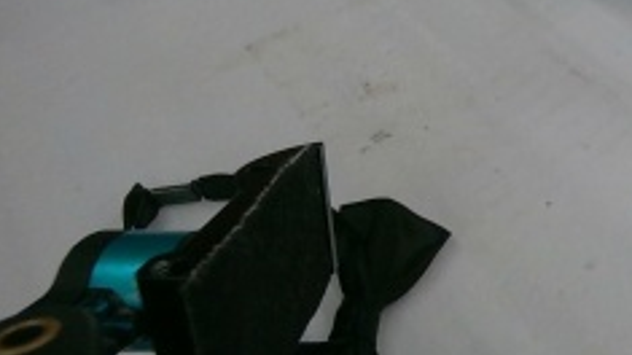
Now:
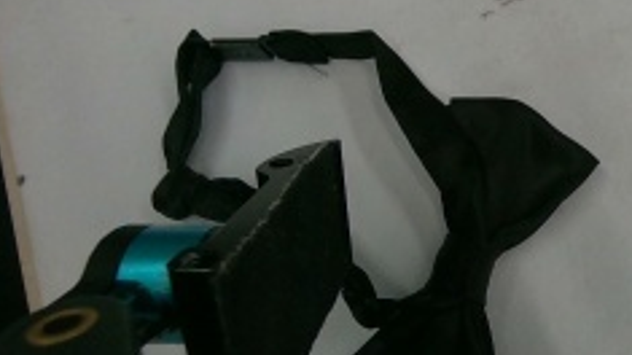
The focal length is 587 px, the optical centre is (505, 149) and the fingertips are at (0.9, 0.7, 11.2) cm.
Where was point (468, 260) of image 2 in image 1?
[359, 310]
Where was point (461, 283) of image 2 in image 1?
[353, 325]
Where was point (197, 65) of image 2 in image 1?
[140, 211]
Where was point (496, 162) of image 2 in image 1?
[374, 241]
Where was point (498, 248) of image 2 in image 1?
[382, 301]
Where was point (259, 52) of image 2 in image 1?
[190, 194]
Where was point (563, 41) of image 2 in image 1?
[421, 160]
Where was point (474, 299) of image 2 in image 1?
[365, 336]
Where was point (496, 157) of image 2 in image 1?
[373, 238]
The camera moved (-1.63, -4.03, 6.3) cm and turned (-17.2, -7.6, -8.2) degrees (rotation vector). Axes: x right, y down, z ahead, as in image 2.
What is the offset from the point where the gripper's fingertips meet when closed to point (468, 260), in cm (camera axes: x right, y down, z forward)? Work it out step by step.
Match in image 1: (359, 310)
Lens distortion: small
Corrected for the turn = (359, 310) rotated by (17.2, 7.6, 8.2) degrees = (435, 113)
Disparity in y = 113 - 260 = -147 px
Pixels from centre = 113 - 149 = -36 px
Depth = (focal length × move down - pixels from centre × move ahead) / disparity = (587 × (-4.03) - (-36) × 6.3) / (-147) = (-2365.61 - (-226.8)) / (-147) = -2138.81 / (-147) = 14.5 cm
Right of the camera = (x - centre x) × depth / focal length = (468 - 505) × 14.5 / 587 = -0.9 cm
Down from the camera = (y - centre y) × depth / focal length = (260 - 149) × 14.5 / 587 = 2.7 cm
Offset = (right, down, depth) - fingertips = (-0.9, 2.7, 14.5) - (0.9, 0.7, 11.2) = (-1.8, 2.0, 3.3) cm
Would closing now pinch that exact spot? no
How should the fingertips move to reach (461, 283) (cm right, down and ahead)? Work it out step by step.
Match in image 1: (353, 325)
Lens distortion: small
Corrected for the turn = (353, 325) rotated by (17.2, 7.6, 8.2) degrees = (428, 126)
Disparity in y = 126 - 283 = -157 px
Pixels from centre = 126 - 149 = -23 px
Depth = (focal length × move down - pixels from centre × move ahead) / disparity = (587 × (-4.03) - (-23) × 6.3) / (-157) = (-2365.61 - (-144.9)) / (-157) = -2220.71 / (-157) = 14.1 cm
Right of the camera = (x - centre x) × depth / focal length = (461 - 505) × 14.1 / 587 = -1.1 cm
Down from the camera = (y - centre y) × depth / focal length = (283 - 149) × 14.1 / 587 = 3.2 cm
Offset = (right, down, depth) - fingertips = (-1.1, 3.2, 14.1) - (0.9, 0.7, 11.2) = (-2.0, 2.5, 2.9) cm
Would closing now pinch that exact spot? no
